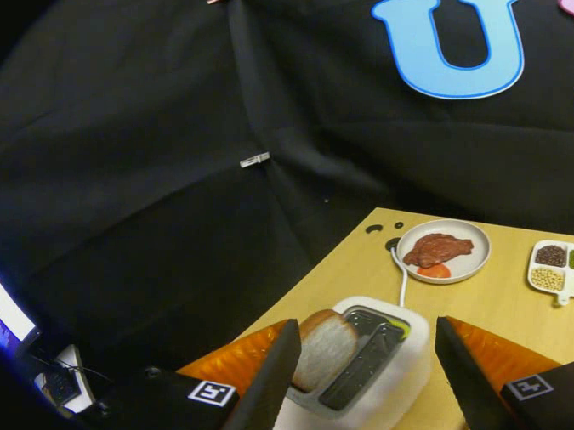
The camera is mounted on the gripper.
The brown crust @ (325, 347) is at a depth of 22.6 cm.
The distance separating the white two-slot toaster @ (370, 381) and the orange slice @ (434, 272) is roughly 36.7 cm.
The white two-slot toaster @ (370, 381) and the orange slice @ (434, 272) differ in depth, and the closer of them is the white two-slot toaster.
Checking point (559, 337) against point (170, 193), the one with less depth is point (559, 337).
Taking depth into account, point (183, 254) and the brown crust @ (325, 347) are 62.0 cm apart.
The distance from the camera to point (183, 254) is 75.1 cm.
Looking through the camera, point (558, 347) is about 22.1 cm away.
